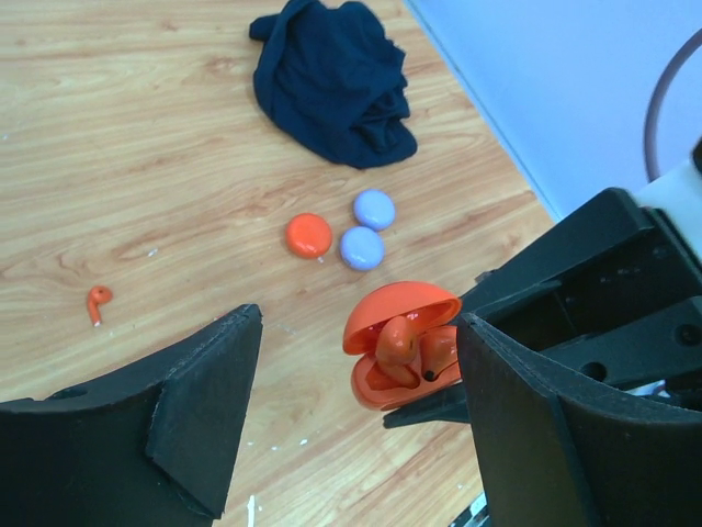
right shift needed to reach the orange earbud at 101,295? no
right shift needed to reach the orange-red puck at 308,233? no
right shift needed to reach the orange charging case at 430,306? yes
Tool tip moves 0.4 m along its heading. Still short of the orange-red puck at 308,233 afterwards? no
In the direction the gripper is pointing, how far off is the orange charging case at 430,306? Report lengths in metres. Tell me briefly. About 0.007 m, forward only.
